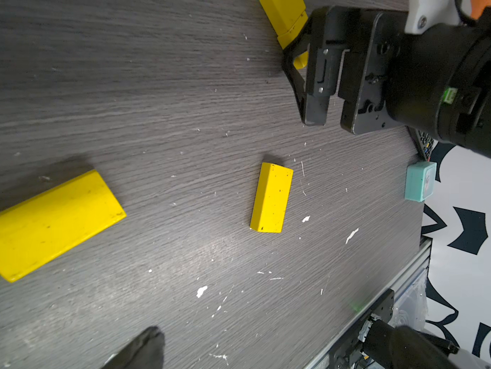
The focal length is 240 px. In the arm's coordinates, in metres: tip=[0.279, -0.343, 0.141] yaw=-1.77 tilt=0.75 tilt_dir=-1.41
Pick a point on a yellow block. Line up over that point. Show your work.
Yellow block: pixel (26, 235)
Going straight down, the gripper lands at: (168, 247)
Offset right in the image ≈ -0.072 m
Offset up in the image ≈ 0.030 m
Image right, in the arm's axes = (cos(yaw), sin(yaw)) = (cos(-1.77), sin(-1.77)) = (-0.198, -0.980)
Image up, in the arm's axes = (-sin(yaw), cos(yaw)) = (0.980, -0.198)
Move = offset right * image right + offset up * image up = -0.072 * (-0.198, -0.980) + 0.030 * (0.980, -0.198) = (0.044, 0.065) m
New position = tip + move = (0.279, -0.343) + (0.044, 0.065) = (0.323, -0.278) m
Distance to move = sqrt(0.044^2 + 0.065^2) = 0.078 m
Lined up before the move (within 0.02 m)? 0.078 >= 0.02, so no
